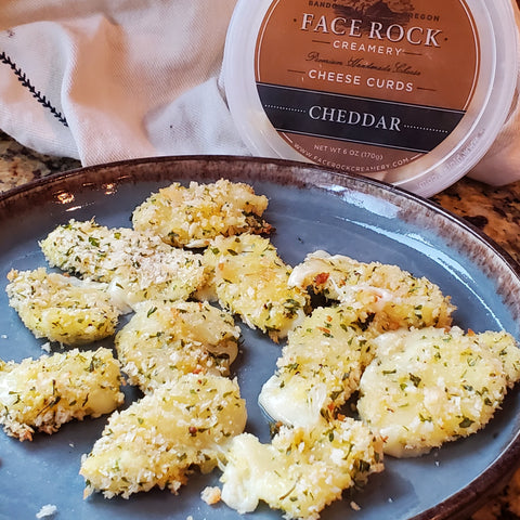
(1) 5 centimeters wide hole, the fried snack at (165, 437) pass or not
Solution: yep
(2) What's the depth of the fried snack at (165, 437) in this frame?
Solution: It's about 30.1 centimeters away.
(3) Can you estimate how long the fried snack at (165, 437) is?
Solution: 5.2 centimeters.
